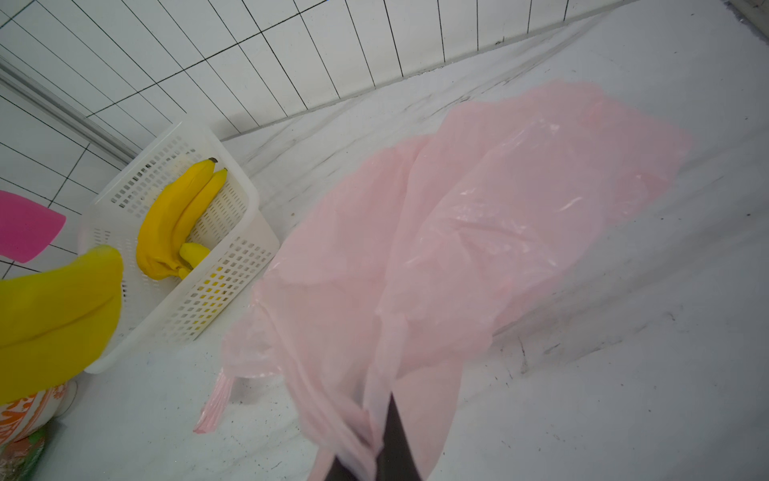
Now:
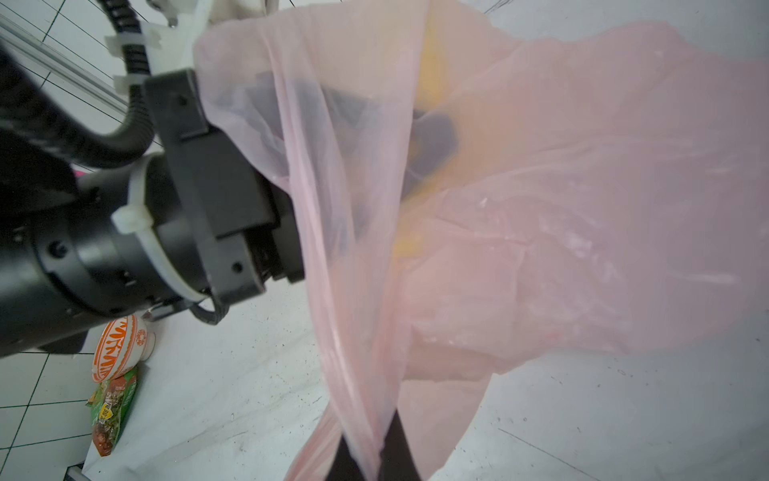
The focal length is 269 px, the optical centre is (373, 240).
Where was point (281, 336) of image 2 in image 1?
[240, 392]
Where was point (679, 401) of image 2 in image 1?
[599, 464]
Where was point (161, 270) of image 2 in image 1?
moved
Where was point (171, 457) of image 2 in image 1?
out of view
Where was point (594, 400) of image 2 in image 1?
[536, 464]
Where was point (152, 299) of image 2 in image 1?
moved
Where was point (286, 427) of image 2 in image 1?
out of view
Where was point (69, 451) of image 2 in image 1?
out of view
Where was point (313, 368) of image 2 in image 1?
[274, 429]
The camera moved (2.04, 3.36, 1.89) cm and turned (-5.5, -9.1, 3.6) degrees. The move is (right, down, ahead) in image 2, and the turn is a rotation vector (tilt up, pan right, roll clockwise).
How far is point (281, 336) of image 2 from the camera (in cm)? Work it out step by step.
In image 1: (240, 392)
Lens distortion: small, but non-square pixels can throw off triangulation
Depth: about 35.1 cm
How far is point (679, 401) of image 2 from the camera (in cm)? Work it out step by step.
In image 1: (599, 464)
Lens distortion: small, but non-square pixels can throw off triangulation
Depth: about 16.4 cm
